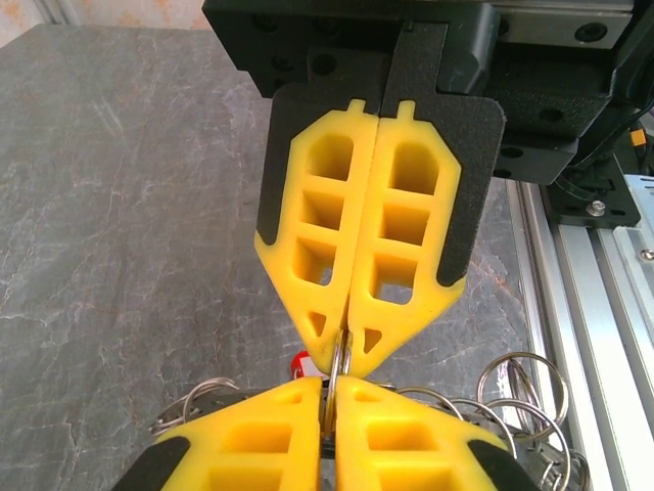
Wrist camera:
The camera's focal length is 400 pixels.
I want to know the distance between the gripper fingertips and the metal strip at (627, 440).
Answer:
23.4 cm.
